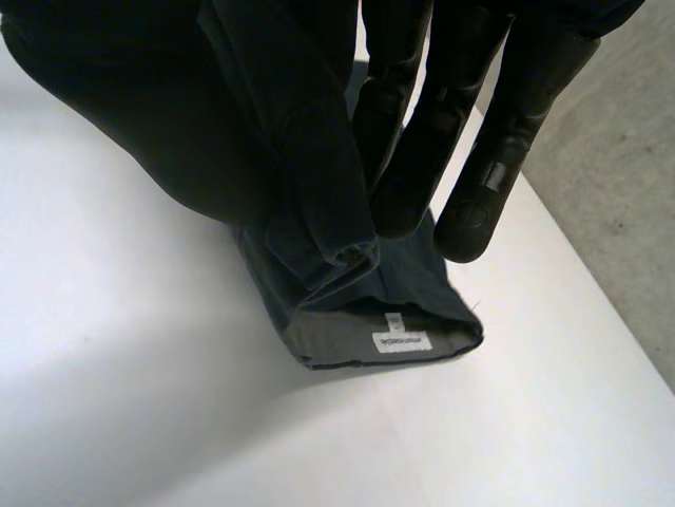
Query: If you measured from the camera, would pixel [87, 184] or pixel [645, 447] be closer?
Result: pixel [87, 184]
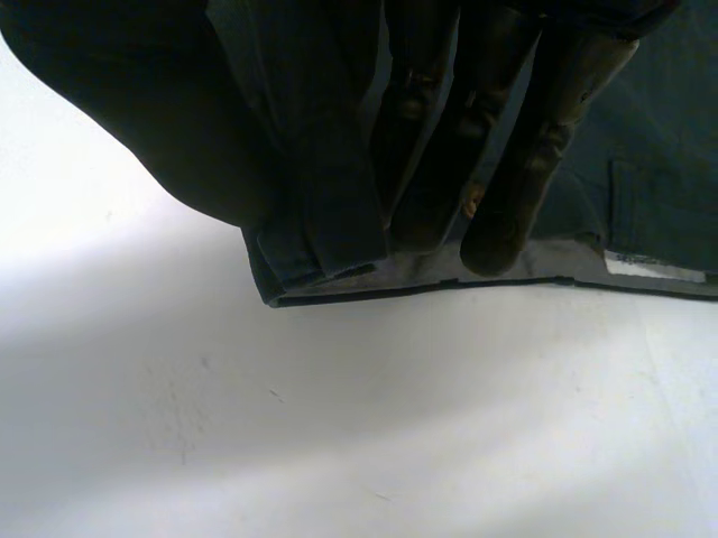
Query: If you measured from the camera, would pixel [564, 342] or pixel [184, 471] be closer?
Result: pixel [184, 471]
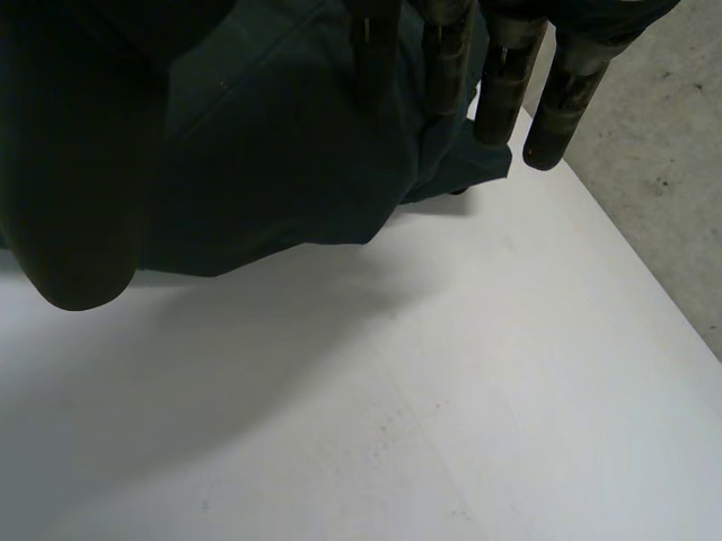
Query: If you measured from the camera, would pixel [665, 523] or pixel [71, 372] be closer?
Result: pixel [71, 372]
